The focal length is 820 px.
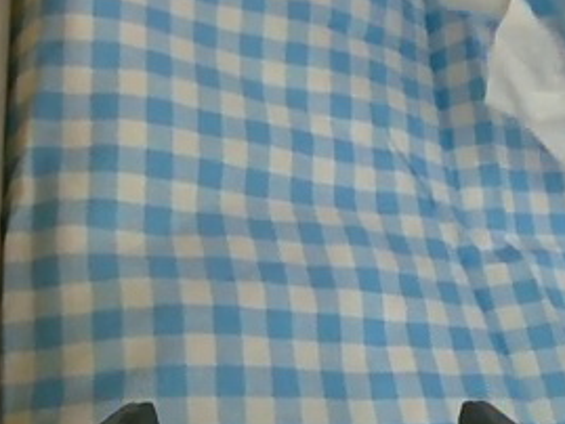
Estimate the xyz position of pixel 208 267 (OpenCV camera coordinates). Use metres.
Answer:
(-0.025, 0.019, 0.282)

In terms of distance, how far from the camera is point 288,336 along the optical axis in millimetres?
278

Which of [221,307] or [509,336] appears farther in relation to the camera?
[509,336]

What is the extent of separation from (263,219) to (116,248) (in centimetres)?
5.7

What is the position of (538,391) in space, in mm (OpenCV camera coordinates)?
(100, 70, 309)

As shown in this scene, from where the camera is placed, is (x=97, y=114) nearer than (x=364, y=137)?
Yes

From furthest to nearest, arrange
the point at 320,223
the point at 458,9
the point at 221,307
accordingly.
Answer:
the point at 458,9
the point at 320,223
the point at 221,307

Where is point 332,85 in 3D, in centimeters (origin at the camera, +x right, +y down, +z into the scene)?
(2.1, -5.2, 34.7)

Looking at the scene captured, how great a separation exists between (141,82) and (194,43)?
0.032 meters

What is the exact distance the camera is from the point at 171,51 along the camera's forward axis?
1.044 ft

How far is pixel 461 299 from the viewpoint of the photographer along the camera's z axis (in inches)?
12.72

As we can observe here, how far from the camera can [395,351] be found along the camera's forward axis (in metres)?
0.294

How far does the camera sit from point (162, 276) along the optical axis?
27.5 cm

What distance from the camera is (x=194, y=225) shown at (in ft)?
0.963

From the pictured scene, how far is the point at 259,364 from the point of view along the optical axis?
269mm

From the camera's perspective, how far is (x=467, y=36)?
38.6cm

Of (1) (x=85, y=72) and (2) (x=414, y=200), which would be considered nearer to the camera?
(1) (x=85, y=72)

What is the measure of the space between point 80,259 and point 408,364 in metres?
0.121

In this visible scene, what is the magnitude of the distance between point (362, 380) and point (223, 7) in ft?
0.525

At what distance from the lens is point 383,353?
0.291 m

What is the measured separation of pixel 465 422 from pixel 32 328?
169 millimetres

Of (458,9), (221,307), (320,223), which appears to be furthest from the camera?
(458,9)

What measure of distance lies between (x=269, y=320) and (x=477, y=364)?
0.087m
